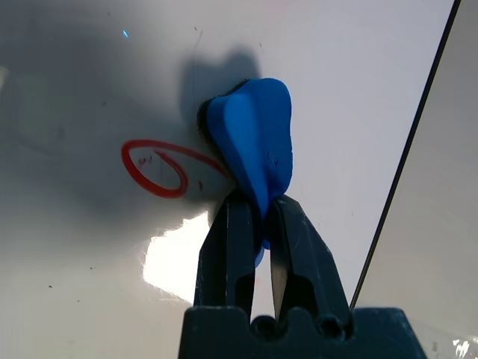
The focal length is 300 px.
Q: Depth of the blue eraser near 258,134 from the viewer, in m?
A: 0.108 m.
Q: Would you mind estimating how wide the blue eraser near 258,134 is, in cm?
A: 3.0 cm.
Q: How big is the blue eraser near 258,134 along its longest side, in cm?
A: 4.2 cm.
